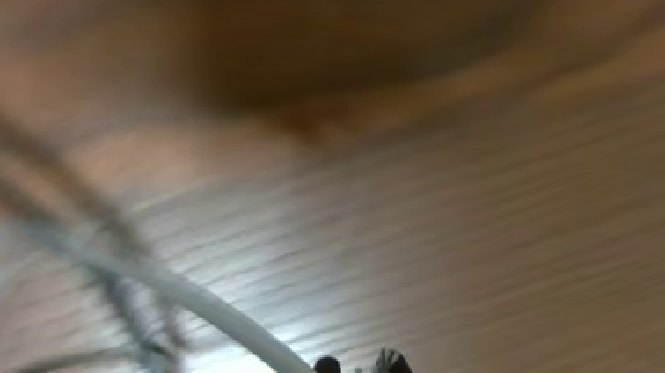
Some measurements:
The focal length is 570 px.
### In this picture, how far from the camera is the point at (139, 343) (millimeters)?
Maybe 150 mm.

### i need the depth for the point at (382, 39)
Answer in millimeters.
About 140 mm.

### How far away from the viewer does the point at (474, 196) sit (millimeters)?
About 151 mm.

### In three-dimensional space, how far apart are the point at (139, 343) and the point at (382, 39) (millimeters)?
It comes to 100 mm.

### Estimate the distance from the camera to the point at (393, 347). Answer in millimeters.
159 mm or so.

### what depth is the point at (97, 132) at
Answer in millimeters.
Around 138 mm.

### how far between the point at (97, 132) and the point at (393, 347)
Answer in millimeters.
About 95 mm.

### what is distance of the point at (591, 111) to the camera
Answer in millimeters.
Around 150 mm.

